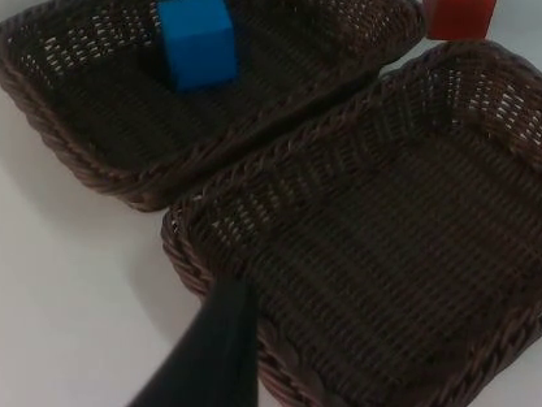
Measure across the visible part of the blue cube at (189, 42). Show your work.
Actual size ≈ 5.0 cm
Edge pixels: (165, 47), (233, 34)
Apparent size = √((233 − 165)² + (47 − 34)²) = 69 px
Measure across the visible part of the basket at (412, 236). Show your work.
Actual size ≈ 19.2 cm
Edge pixels: (331, 110), (523, 349)
Apparent size = √((523 − 331)² + (349 − 110)²) = 307 px
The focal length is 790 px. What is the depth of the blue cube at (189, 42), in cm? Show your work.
Distance from the camera = focal length × actual size ÷ apparent size = 790 × 5.0 ÷ 69 = 57.2 cm
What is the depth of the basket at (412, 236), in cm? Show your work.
Distance from the camera = focal length × actual size ÷ apparent size = 790 × 19.2 ÷ 307 = 49.4 cm
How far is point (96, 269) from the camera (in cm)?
52.0
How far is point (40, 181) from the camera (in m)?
0.57
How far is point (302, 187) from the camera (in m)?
0.53
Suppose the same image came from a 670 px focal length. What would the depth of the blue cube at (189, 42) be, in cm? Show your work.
Distance from the camera = focal length × actual size ÷ apparent size = 670 × 5.0 ÷ 69 = 48.6 cm
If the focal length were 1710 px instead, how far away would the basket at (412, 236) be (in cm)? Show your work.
Distance from the camera = focal length × actual size ÷ apparent size = 1710 × 19.2 ÷ 307 = 106.9 cm
